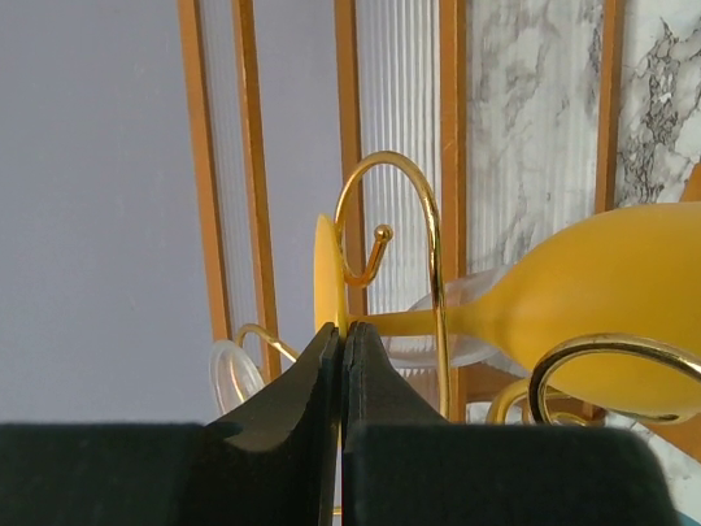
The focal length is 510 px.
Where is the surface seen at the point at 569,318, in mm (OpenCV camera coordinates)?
(67, 17, 153)

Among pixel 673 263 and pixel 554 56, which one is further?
pixel 554 56

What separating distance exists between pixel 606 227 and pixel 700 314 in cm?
3.8

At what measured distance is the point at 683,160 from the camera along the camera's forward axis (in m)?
0.374

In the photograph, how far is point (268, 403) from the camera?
87mm

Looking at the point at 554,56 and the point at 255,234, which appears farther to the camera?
the point at 554,56

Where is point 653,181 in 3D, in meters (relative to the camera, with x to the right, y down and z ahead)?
(0.242, -0.065, 0.394)

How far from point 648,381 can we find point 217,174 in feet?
1.038

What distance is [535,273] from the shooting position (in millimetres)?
163

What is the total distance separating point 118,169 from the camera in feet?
1.701

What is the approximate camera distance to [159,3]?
47.8 cm

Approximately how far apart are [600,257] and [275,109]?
0.396 m

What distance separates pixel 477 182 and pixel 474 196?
1.6 centimetres

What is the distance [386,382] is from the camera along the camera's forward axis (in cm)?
9.7

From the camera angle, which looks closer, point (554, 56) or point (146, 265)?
point (554, 56)

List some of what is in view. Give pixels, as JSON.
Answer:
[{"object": "wine glass rack", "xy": [435, 244]}, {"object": "yellow wine glass", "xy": [654, 294]}]

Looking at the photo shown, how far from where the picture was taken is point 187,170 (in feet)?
1.830

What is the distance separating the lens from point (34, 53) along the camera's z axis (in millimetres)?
442
